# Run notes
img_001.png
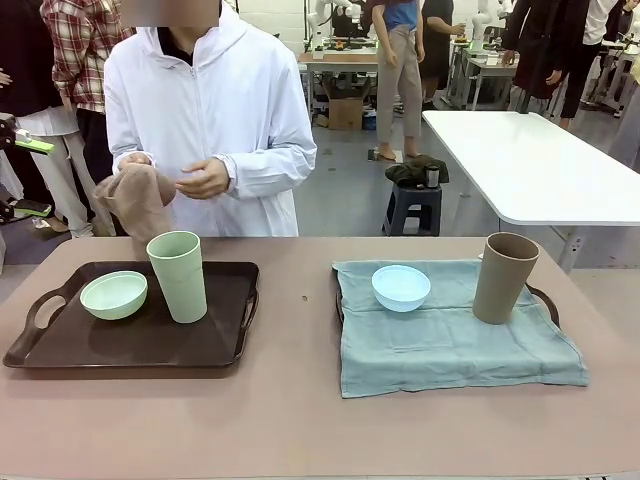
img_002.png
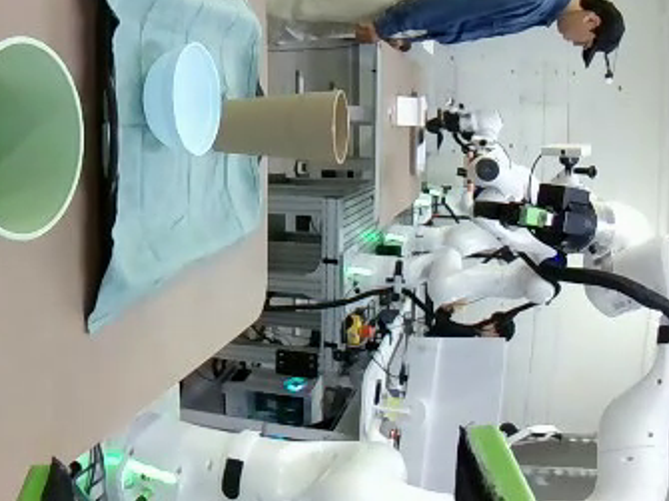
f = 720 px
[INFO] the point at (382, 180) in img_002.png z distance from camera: 2.85 m
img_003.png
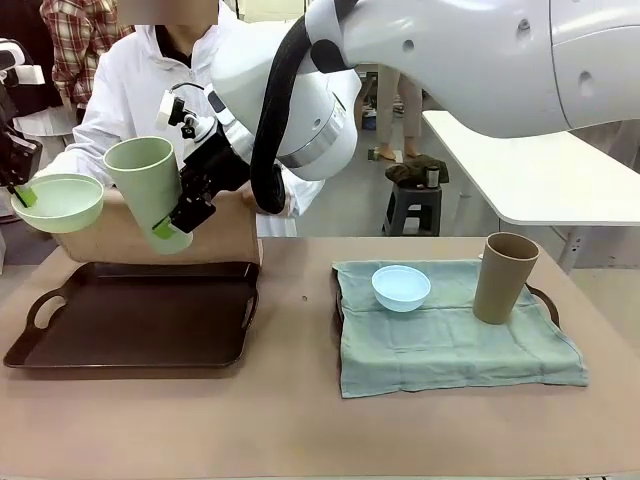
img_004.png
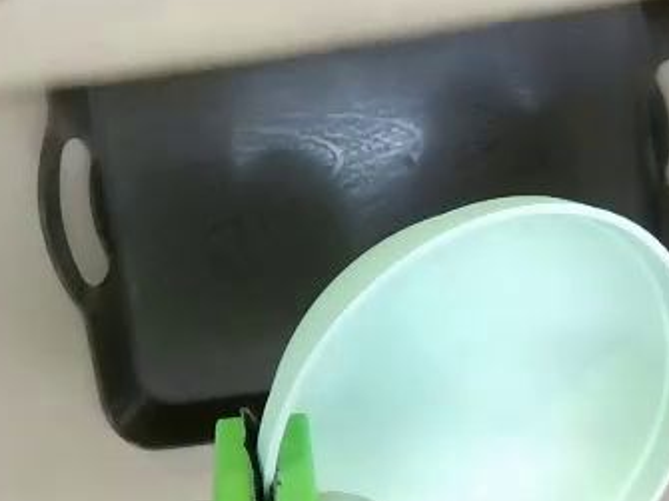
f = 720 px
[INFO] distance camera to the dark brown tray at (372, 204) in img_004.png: 0.46 m
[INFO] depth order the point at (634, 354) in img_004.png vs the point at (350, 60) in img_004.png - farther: the point at (350, 60) in img_004.png
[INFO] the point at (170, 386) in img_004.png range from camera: 0.44 m
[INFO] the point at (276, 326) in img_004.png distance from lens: 0.46 m
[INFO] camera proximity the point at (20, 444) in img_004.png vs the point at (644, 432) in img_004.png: the point at (644, 432) in img_004.png
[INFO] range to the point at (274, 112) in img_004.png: 0.43 m
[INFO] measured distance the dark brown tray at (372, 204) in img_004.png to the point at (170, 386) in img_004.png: 0.17 m
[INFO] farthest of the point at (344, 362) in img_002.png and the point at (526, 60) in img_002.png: the point at (526, 60) in img_002.png
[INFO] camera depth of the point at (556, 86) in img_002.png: 5.71 m
